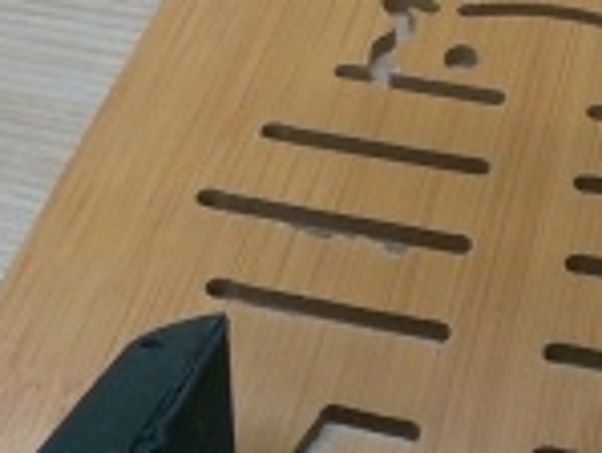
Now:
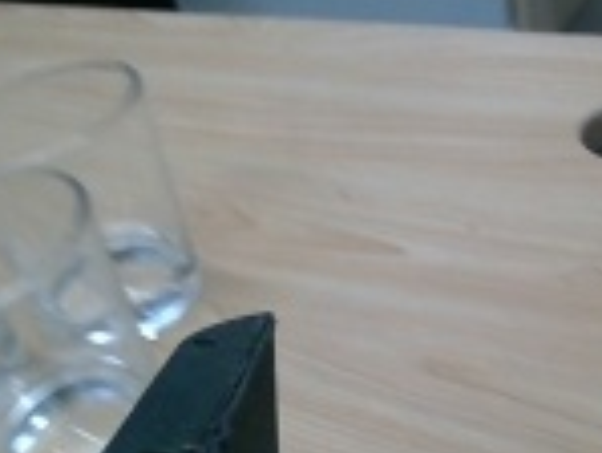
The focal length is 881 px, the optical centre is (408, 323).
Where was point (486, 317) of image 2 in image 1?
out of view
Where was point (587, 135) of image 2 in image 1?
out of view
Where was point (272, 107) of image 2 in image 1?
out of view
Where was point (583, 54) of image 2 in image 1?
out of view
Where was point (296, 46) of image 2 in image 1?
out of view
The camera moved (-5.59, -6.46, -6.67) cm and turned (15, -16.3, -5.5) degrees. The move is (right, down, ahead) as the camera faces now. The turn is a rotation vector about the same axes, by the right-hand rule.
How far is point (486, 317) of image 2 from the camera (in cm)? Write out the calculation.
Match in image 1: out of view, so can't triangulate
Estimated depth ≈ 30.6 cm
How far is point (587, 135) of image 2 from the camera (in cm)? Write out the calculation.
Match in image 1: out of view, so can't triangulate
Estimated depth ≈ 38.4 cm
